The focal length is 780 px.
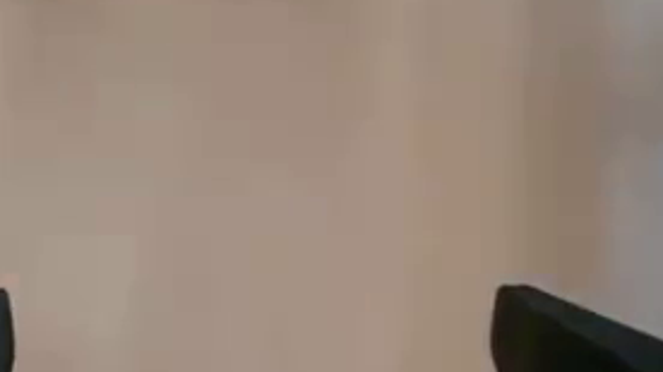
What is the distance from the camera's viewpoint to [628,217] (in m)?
0.34

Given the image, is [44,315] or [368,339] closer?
[44,315]

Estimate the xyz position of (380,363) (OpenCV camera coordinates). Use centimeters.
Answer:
(1.5, 5.8, 26.1)

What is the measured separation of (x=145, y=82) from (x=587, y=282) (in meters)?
0.18

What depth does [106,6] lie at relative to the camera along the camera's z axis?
233 mm

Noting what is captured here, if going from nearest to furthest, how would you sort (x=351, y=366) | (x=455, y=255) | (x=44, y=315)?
(x=44, y=315)
(x=351, y=366)
(x=455, y=255)

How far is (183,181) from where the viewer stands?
23.6 cm

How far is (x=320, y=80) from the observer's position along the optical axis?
0.885ft

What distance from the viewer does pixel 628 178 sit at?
1.116 ft

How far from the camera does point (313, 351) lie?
0.25 m

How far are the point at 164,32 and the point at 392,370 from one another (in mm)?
132

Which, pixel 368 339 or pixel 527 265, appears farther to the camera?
pixel 527 265

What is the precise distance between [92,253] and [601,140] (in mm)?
213

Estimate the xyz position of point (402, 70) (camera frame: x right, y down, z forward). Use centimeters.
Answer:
(2.3, -4.1, 29.0)

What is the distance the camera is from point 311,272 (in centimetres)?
25.4

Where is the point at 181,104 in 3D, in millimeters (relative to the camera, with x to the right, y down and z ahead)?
(-47, -25, 240)

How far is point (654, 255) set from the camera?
33.9 cm

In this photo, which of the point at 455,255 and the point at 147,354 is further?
the point at 455,255

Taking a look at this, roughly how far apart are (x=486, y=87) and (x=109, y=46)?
146 millimetres

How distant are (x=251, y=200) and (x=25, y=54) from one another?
82 mm

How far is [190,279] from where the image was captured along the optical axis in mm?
230

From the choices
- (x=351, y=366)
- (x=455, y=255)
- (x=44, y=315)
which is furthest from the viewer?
(x=455, y=255)

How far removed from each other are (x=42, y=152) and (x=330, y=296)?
10.2 cm
